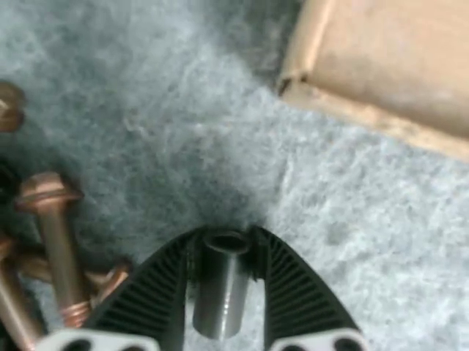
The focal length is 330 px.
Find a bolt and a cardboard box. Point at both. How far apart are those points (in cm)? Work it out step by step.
Bolt: at (46, 195), depth ≈ 10.6 cm
Cardboard box: at (382, 65), depth ≈ 10.7 cm
Difference across the image ≈ 11.5 cm
Depth difference = 10.7 - 10.6 = 0.1 cm
Total distance = √(difference across the image² + depth difference²) = √(11.5² + 0.1²) = 11.5 cm
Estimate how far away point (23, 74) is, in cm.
11.3
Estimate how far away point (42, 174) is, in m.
0.109
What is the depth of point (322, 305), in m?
0.085
